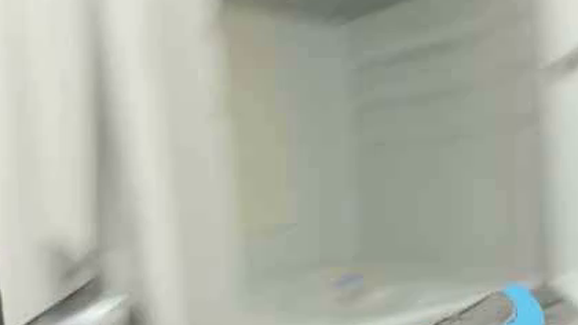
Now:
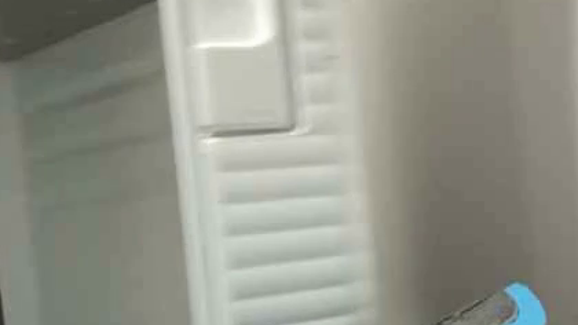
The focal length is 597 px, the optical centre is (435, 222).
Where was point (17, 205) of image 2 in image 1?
[343, 145]
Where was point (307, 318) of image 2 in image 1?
out of view
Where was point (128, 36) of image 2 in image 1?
out of view
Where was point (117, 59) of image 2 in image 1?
[454, 18]
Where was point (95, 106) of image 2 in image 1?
[426, 60]
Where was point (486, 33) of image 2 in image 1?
out of view
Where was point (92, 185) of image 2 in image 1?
[417, 128]
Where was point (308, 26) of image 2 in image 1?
out of view
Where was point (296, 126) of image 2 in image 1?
out of view
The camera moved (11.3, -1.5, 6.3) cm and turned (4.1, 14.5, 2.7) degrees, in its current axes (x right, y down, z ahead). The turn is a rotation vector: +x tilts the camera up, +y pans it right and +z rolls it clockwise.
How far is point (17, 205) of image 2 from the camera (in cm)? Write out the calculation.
Match in image 1: (343, 145)
Lens distortion: too large to triangulate
Estimated depth: about 54.7 cm
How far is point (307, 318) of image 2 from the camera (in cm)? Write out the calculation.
Match in image 1: out of view, so can't triangulate
Estimated depth: about 14.8 cm
